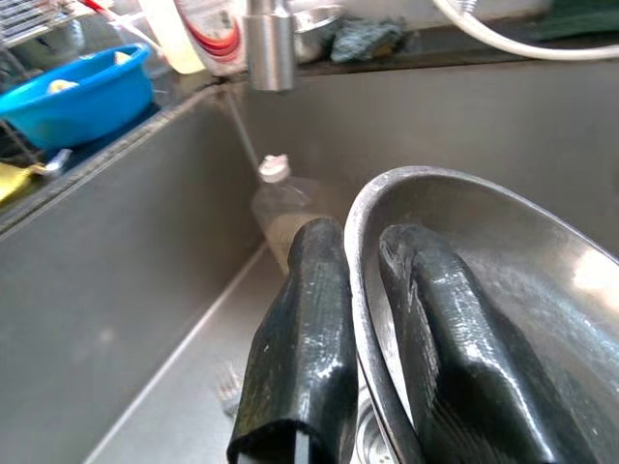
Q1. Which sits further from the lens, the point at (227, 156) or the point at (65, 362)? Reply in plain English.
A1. The point at (227, 156).

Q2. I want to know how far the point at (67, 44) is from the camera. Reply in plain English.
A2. It's about 49.4 cm away.

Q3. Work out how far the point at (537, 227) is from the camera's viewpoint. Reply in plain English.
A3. Its depth is about 18.7 cm.

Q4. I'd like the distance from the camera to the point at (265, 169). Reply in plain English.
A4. 38.3 cm, roughly.

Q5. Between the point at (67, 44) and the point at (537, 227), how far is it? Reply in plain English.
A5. roughly 57.5 cm

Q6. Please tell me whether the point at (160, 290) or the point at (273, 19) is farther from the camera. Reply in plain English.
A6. The point at (160, 290).

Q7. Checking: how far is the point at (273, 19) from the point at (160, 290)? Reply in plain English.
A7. Roughly 32.3 cm.

